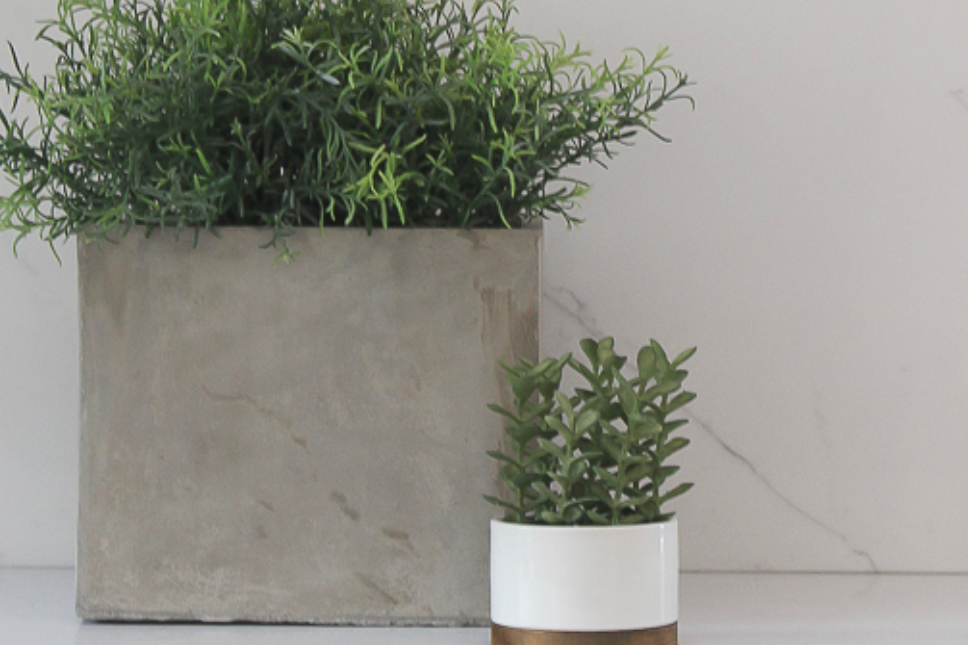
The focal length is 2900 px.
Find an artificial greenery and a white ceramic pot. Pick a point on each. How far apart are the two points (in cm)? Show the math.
Artificial greenery: at (295, 101), depth ≈ 127.7 cm
White ceramic pot: at (585, 586), depth ≈ 122.4 cm
Difference across the image ≈ 24.2 cm
Depth difference = 127.7 - 122.4 = 5.3 cm
Total distance = √(difference across the image² + depth difference²) = √(24.2² + 5.3²) = 24.8 cm
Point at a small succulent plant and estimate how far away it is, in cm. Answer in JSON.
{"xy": [593, 438], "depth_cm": 124.2}
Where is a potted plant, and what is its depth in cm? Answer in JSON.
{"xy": [295, 270], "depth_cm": 128.8}
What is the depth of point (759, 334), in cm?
148.7
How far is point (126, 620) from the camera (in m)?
1.290
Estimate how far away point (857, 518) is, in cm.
148.0
